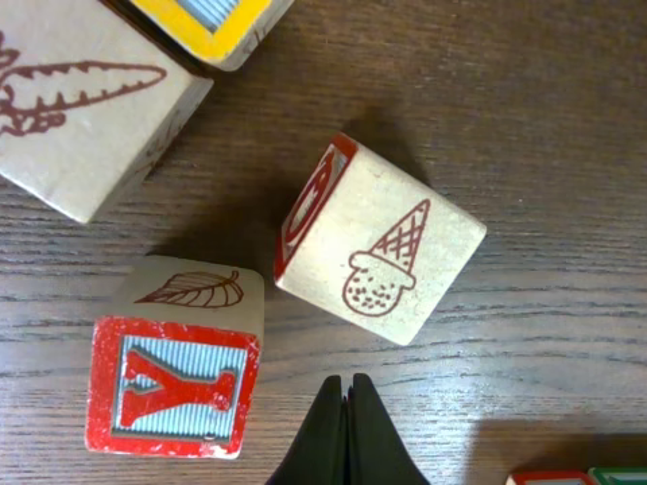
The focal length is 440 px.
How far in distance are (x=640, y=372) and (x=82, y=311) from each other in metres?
0.168

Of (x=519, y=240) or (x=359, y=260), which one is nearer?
(x=359, y=260)

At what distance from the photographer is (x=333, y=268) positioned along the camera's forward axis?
0.265ft

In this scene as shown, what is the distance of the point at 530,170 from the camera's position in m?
0.111

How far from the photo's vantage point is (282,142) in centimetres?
10.2

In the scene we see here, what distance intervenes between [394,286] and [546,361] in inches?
3.11

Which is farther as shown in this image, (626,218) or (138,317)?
(626,218)

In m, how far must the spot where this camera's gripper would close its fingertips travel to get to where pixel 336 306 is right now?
0.025

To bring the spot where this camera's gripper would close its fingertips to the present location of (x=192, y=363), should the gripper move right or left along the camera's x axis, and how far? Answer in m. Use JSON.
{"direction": "left", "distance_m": 0.030}

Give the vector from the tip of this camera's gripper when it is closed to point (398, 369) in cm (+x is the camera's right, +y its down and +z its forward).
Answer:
(1.6, 0.3, 3.1)

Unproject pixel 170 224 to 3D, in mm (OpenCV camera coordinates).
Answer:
(-36, -4, 106)

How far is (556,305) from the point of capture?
125 mm

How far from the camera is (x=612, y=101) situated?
10.7 cm

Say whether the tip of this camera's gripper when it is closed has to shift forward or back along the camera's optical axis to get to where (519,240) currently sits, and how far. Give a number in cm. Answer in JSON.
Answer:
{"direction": "forward", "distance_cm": 2.2}

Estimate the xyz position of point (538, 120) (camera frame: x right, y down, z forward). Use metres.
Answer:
(0.054, -0.031, 0.107)

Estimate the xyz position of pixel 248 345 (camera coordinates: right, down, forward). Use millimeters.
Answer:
(-14, 19, 84)

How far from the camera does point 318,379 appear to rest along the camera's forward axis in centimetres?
12.4

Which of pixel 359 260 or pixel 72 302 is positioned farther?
pixel 72 302

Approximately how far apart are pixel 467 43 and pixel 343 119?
3.4 cm

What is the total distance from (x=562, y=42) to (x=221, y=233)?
0.094 meters

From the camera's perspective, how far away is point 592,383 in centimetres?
13.6

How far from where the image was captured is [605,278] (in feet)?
0.407

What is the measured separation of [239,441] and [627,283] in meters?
0.118

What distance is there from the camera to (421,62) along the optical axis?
0.100m

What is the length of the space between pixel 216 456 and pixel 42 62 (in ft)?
0.251
